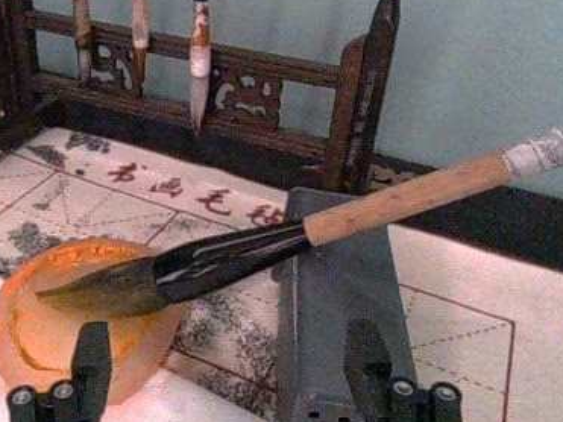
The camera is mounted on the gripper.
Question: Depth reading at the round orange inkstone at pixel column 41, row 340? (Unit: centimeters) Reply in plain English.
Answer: The z-distance from the camera to the round orange inkstone at pixel column 41, row 340 is 27.4 centimeters.

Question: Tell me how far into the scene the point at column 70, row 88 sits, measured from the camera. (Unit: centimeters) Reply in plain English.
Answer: Along the camera's viewing axis, the point at column 70, row 88 is 38.8 centimeters out.

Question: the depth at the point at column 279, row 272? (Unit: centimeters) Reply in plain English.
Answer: Relative to the camera, the point at column 279, row 272 sits at a depth of 32.9 centimeters.

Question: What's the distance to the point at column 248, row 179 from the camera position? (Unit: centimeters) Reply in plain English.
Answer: The camera is separated from the point at column 248, row 179 by 42.1 centimeters.

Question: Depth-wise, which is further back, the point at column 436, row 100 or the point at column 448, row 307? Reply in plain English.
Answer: Given the point at column 436, row 100 and the point at column 448, row 307, the farther one from the lens is the point at column 436, row 100.

